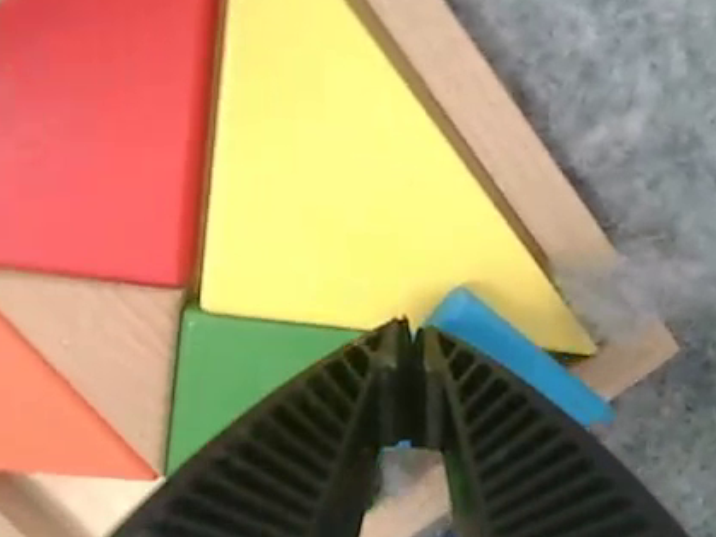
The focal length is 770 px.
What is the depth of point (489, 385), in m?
0.108
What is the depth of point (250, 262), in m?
0.127
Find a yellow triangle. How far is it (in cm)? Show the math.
Pixel: (334, 188)
Edge pixels: (202, 271), (424, 108)
Apparent size = √((424 − 202)² + (271 − 108)²) = 275 px
Physical size ≈ 4.5 cm
Distance from the camera = focal length × physical size ÷ apparent size = 770 × 4.5 ÷ 275 = 12.6 cm
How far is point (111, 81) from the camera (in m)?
0.119
